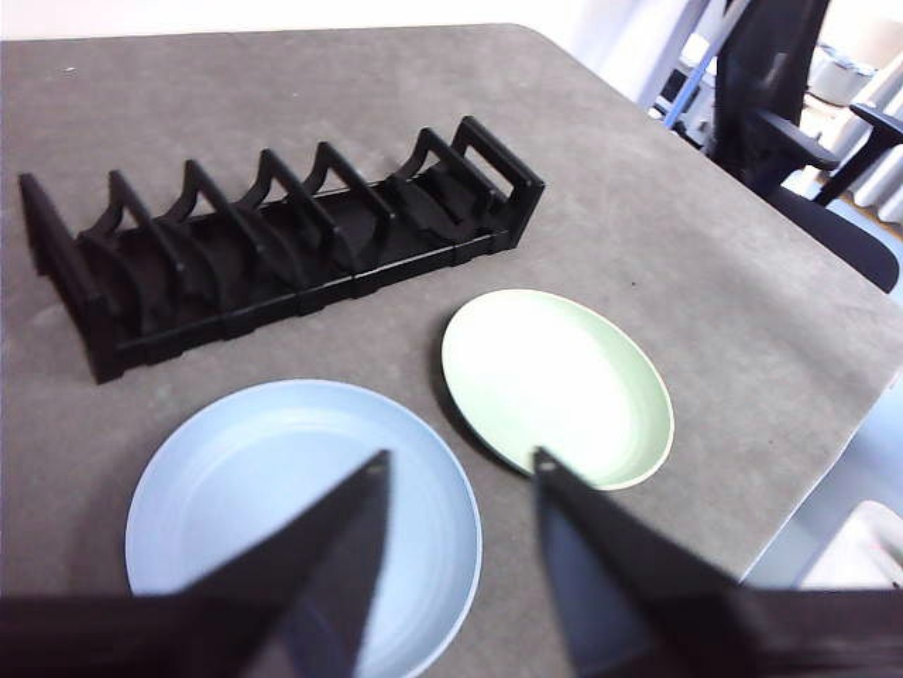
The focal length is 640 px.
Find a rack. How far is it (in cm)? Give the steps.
Location: (284, 233)
Edges: (51, 279), (531, 217)
Span in the image = sqrt((531 - 51)**2 + (279 - 217)**2) = 484 px
Real span ~ 40.6 cm
Distance from the camera = focal length * real span / span in the image = 640 * 40.6 / 484 = 53.7 cm
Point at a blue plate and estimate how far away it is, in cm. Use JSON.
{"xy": [254, 473], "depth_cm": 40.1}
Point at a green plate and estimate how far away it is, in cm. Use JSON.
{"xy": [558, 383], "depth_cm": 54.2}
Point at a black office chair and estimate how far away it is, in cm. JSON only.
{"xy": [790, 99], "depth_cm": 168.8}
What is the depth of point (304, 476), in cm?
41.1
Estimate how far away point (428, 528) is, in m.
0.407
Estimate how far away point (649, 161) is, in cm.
89.8
